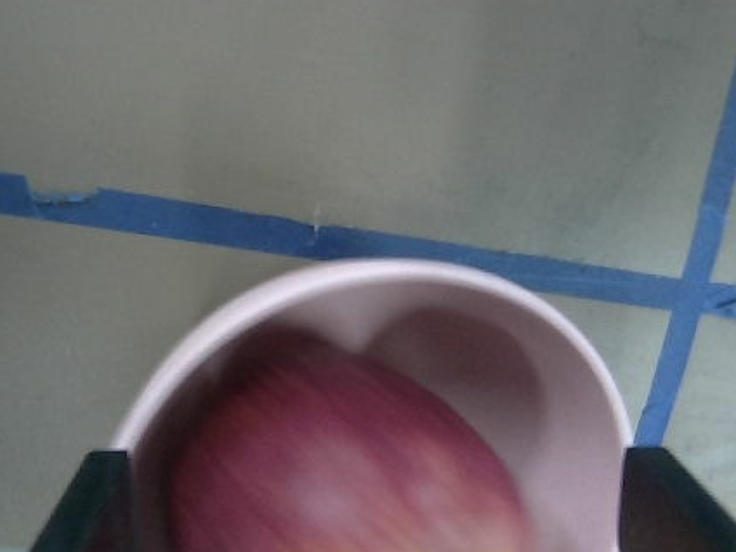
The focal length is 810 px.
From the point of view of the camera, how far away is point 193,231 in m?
0.20

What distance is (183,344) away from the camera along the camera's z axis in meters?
0.20

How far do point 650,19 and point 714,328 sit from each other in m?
0.10

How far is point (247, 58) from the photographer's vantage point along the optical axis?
197 millimetres

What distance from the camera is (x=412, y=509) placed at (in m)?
0.16

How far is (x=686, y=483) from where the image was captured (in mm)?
132

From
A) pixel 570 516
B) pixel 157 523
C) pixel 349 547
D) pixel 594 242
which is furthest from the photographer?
pixel 594 242

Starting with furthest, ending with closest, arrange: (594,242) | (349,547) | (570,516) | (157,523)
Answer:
1. (594,242)
2. (570,516)
3. (157,523)
4. (349,547)

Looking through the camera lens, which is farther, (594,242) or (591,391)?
(594,242)

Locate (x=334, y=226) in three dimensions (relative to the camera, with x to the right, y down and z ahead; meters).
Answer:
(-0.009, -0.013, 0.213)

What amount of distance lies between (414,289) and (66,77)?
0.10 meters

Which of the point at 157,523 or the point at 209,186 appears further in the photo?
the point at 209,186

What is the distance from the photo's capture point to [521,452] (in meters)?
0.21

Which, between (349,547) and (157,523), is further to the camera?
(157,523)

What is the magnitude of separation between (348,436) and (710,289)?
5.53 inches

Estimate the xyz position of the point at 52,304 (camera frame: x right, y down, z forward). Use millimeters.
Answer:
(-78, 7, 197)

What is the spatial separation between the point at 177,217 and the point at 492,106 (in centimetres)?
8.7

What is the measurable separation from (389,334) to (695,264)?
10.1 cm

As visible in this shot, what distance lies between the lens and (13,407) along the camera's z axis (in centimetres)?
20.0

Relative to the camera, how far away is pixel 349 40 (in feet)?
0.67

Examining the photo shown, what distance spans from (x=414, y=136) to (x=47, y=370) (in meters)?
0.11

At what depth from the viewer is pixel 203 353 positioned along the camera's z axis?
182 mm

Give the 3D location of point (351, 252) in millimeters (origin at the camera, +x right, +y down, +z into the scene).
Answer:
(-4, -6, 216)
